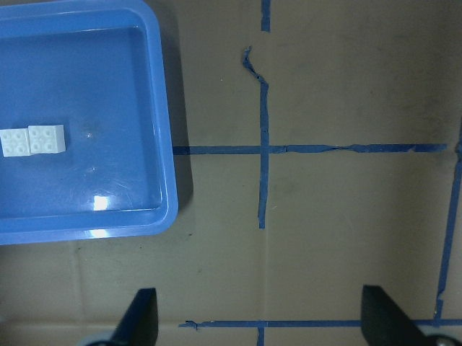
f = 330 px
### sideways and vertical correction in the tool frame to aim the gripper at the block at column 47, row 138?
left by 23.0cm, up by 7.7cm

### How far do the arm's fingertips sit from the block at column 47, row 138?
34.0cm

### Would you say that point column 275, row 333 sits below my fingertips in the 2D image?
yes

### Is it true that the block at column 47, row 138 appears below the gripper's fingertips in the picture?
no

